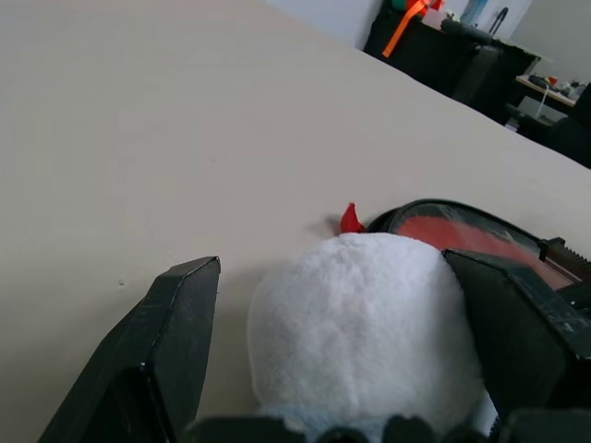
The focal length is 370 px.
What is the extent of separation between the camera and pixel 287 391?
7.6 centimetres

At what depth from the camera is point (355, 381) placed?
0.07 metres

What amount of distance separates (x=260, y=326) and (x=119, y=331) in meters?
0.03

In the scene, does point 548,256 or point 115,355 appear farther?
point 548,256

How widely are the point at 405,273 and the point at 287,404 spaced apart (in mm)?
42

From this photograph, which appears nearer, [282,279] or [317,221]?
[282,279]

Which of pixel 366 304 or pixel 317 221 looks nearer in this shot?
pixel 366 304

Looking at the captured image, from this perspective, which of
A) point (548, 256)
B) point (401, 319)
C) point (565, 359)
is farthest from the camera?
point (548, 256)

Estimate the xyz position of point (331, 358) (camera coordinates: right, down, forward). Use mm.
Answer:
(7, 28, 77)

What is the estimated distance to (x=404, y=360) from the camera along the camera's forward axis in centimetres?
7.8

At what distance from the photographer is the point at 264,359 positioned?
0.08 metres

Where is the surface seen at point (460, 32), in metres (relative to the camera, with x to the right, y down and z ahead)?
(0.411, -0.483, 0.897)

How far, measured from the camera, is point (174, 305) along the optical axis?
0.07m

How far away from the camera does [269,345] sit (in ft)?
0.28

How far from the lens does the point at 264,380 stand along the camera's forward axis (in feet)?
0.27

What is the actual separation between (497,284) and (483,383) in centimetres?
2.4

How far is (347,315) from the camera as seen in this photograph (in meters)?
0.08

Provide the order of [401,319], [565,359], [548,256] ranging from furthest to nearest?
[548,256]
[401,319]
[565,359]

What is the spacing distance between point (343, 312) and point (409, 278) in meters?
0.02

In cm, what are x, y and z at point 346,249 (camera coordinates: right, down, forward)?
(1.3, 0.6, 9.7)

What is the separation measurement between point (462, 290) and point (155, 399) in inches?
2.97

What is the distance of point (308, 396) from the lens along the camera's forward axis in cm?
7.4
